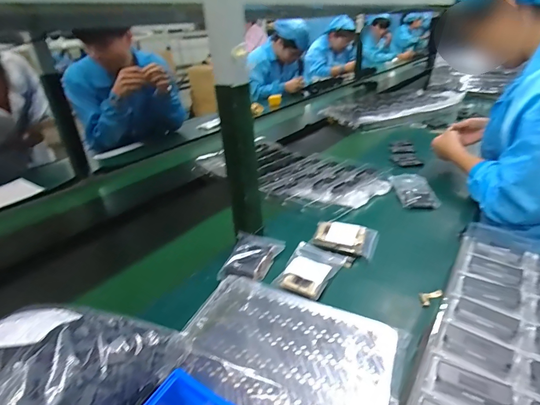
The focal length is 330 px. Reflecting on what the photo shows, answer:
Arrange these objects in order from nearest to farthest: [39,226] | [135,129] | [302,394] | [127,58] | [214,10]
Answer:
[302,394] < [214,10] < [39,226] < [127,58] < [135,129]

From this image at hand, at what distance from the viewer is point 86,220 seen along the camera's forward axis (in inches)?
35.48

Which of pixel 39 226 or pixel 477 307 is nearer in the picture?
pixel 477 307

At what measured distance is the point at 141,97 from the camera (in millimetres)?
1325

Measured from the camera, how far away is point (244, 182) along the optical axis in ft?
1.871

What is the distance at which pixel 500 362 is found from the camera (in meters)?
0.406

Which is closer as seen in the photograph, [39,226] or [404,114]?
[39,226]

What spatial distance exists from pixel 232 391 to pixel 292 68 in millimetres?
2256

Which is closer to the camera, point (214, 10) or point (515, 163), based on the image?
point (214, 10)

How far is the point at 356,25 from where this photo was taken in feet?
8.062

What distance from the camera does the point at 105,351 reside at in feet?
1.127

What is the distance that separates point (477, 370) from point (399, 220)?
351 mm

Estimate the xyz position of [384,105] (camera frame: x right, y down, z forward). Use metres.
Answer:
(0.506, -0.430, 1.458)

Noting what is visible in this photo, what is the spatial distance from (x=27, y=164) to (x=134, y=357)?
1.300 meters

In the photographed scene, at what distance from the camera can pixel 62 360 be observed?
31.8 centimetres

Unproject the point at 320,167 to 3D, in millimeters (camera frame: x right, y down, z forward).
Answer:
(146, -99, 943)

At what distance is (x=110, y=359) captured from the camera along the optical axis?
0.344 meters

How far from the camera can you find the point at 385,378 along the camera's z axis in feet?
1.246

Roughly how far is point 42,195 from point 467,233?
106.6cm

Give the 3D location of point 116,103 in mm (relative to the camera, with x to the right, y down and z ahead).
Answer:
(-582, -376, 1245)

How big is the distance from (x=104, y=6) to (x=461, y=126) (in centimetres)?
123.0

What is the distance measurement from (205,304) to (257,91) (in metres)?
1.898

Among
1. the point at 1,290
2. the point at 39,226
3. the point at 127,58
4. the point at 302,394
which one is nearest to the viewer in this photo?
the point at 302,394
